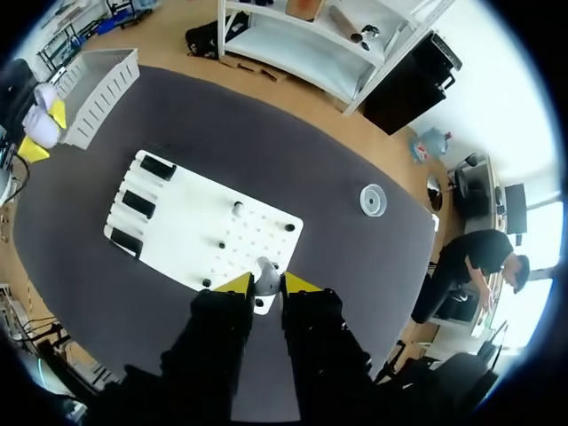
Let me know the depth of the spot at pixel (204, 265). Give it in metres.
0.245 m or so.
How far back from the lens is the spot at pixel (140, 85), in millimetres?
Close to 268 mm.
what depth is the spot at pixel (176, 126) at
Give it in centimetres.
Its depth is about 27.2 cm.
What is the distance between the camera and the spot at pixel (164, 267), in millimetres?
It's 232 mm away.
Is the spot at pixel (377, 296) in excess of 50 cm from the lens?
no
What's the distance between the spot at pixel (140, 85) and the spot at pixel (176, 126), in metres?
It's about 0.177 m.
